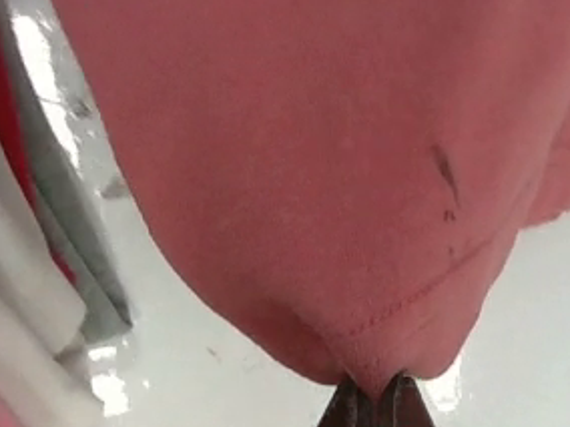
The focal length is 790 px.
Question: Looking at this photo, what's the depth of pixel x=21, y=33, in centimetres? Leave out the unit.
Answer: 23.6

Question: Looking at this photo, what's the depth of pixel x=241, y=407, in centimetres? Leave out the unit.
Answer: 27.0

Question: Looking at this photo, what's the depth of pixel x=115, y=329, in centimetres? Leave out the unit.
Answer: 25.5

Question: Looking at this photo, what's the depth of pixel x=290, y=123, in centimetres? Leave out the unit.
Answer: 22.8

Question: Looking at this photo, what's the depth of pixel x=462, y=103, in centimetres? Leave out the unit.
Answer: 23.1

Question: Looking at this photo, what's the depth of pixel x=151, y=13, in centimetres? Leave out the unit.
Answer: 22.0

